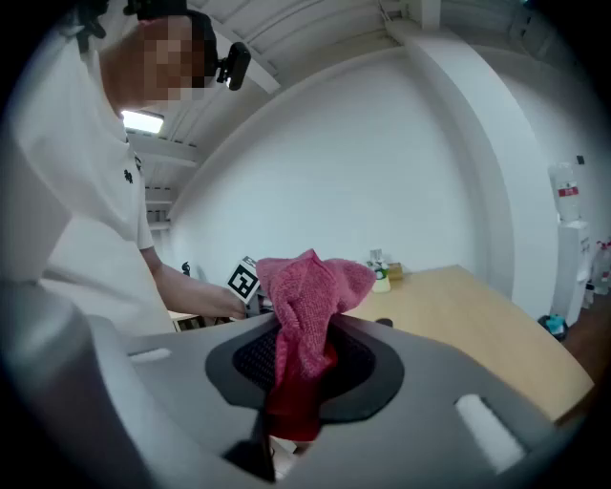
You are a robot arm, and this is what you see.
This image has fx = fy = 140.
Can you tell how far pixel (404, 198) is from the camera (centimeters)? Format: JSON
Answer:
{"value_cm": 83}
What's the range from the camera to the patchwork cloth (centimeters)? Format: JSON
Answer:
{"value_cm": null}
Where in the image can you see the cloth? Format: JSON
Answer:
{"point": [305, 310]}
